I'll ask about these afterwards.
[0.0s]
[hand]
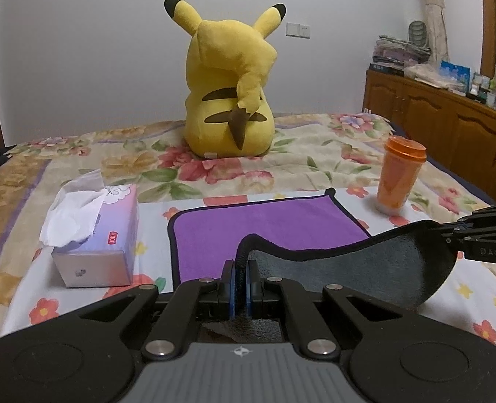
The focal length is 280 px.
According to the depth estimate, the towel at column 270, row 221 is 42 centimeters from the camera.
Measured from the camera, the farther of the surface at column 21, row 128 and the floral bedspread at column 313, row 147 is the surface at column 21, row 128.
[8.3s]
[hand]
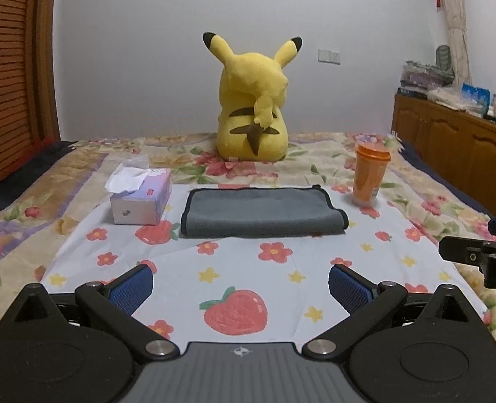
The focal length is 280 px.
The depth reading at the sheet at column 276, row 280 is 37 centimeters.
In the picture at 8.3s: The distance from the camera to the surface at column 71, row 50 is 140 centimeters.
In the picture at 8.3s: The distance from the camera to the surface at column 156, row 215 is 48 centimeters.
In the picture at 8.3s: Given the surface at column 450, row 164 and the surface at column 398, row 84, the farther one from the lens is the surface at column 398, row 84.
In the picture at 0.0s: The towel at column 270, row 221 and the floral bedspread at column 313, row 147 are 44 centimeters apart.
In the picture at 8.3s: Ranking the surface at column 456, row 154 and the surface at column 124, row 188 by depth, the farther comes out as the surface at column 456, row 154.
